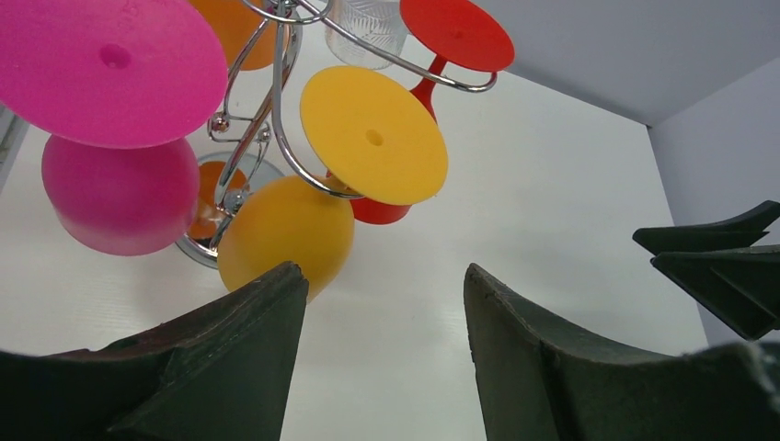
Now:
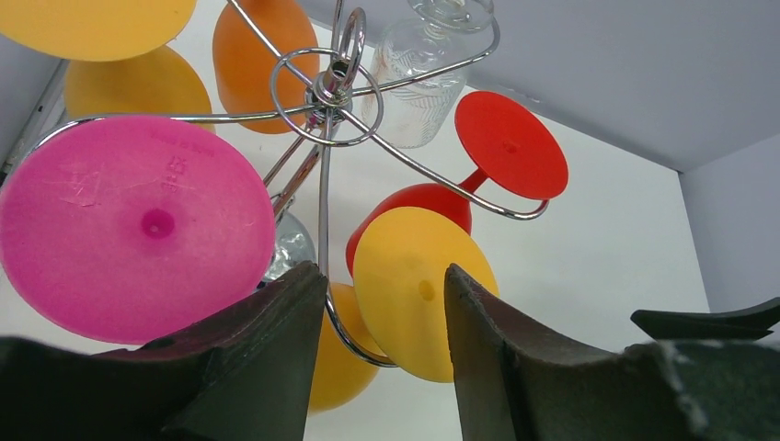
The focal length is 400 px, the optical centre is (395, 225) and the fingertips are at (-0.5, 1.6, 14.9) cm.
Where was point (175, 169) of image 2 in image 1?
[130, 11]
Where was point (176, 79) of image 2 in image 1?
out of view
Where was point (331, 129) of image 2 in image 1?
[285, 11]
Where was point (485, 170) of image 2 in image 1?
[439, 53]
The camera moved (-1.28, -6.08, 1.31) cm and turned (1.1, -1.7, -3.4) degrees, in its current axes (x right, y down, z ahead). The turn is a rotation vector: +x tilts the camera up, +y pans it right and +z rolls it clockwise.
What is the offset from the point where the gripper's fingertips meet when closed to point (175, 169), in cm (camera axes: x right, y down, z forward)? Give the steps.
Match in image 1: (130, 11)
Lens distortion: small
Corrected for the turn = (130, 11) rotated by (-1.1, 1.7, 3.4) degrees = (162, 10)
Parallax in y = 10 - 169 = -159 px
Pixels from centre = 10 - 225 = -215 px
Depth = (focal length × move down - pixels from centre × move ahead) / parallax = (400 × (-6.08) - (-215) × 1.31) / (-159) = (-2432 - (-281.65)) / (-159) = -2150.35 / (-159) = 13.5 cm
Right of the camera = (x - centre x) × depth / focal length = (175 - 395) × 13.5 / 400 = -7.4 cm
Down from the camera = (y - centre y) × depth / focal length = (169 - 225) × 13.5 / 400 = -1.9 cm
Offset = (right, down, depth) - fingertips = (-7.4, -1.9, 13.5) - (-0.5, 1.6, 14.9) = (-6.9, -3.5, -1.4) cm
Is that point where the fingertips would close? no
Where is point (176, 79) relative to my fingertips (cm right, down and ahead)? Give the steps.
Match in image 1: out of view, so can't triangulate
Estimated depth ≈ 22.3 cm
Right of the camera ≈ -12.4 cm
Down from the camera ≈ -8.2 cm
Offset = (right, down, depth) - fingertips = (-12.4, -8.2, 22.3) - (-0.5, 1.6, 14.9) = (-11.9, -9.8, 7.4) cm
Is that point where the fingertips would close? no
